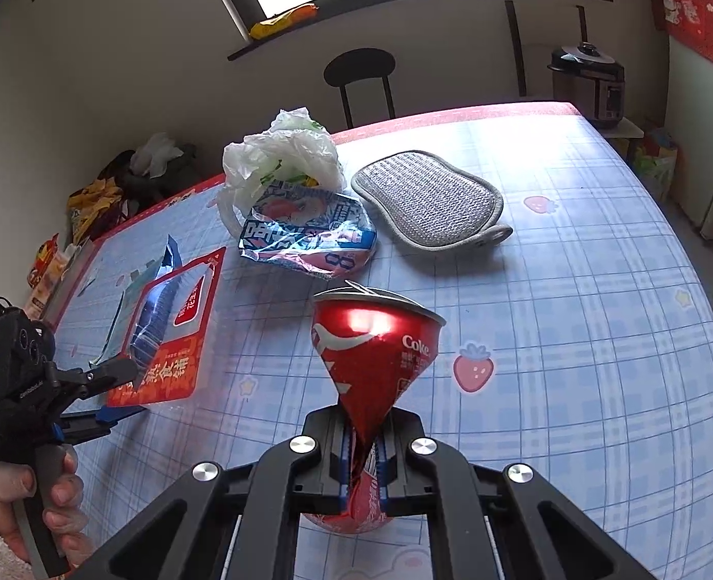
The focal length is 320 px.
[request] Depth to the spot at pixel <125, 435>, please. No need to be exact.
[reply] 23 cm
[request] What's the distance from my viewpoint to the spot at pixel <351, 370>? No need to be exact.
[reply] 9 cm
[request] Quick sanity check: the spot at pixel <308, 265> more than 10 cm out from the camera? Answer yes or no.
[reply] Yes
